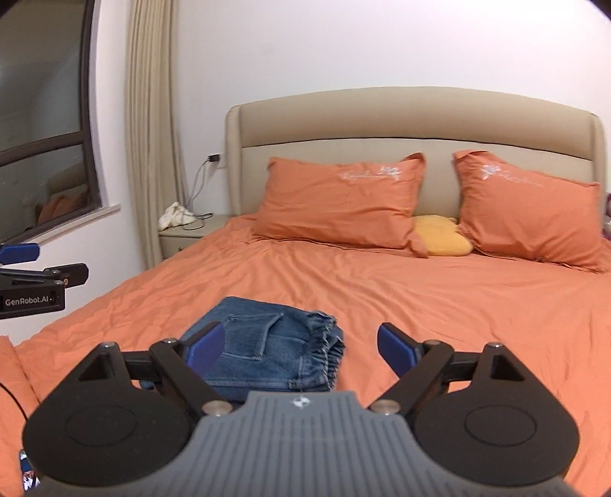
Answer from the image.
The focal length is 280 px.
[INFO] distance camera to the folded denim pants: 0.45m
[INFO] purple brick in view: no
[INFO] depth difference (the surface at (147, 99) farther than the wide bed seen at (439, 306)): 0.69m
